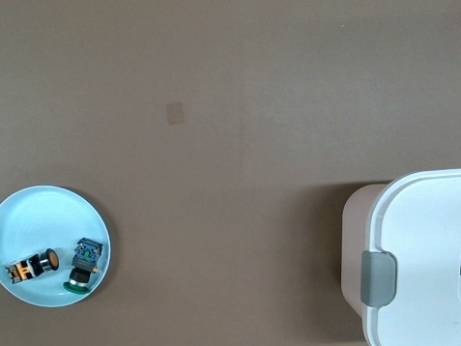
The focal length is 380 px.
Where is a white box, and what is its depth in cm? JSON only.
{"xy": [440, 272], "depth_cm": 41.9}
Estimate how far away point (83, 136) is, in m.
0.542
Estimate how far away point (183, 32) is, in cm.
51.8
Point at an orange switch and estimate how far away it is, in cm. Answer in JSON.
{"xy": [31, 268], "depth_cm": 54.5}
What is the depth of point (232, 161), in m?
0.549
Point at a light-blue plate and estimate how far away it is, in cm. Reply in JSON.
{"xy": [34, 223], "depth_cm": 56.5}
